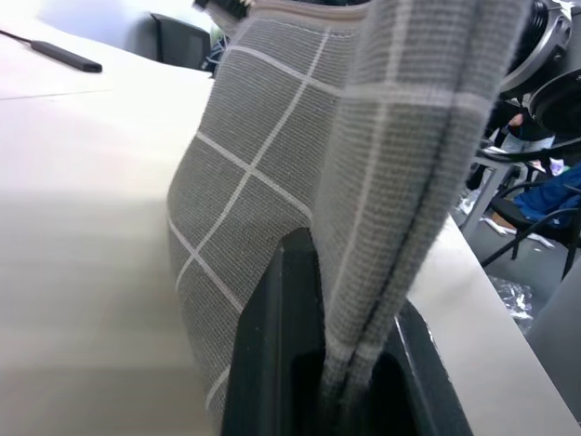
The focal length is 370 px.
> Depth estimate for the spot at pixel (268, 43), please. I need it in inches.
5.1 in
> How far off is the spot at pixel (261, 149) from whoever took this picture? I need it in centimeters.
11.8 cm
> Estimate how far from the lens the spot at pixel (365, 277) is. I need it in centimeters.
5.7 cm
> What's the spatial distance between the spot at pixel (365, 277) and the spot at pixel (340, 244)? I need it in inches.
0.3 in
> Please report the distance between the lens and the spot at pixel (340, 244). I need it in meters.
0.062 m
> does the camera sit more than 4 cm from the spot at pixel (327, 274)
yep
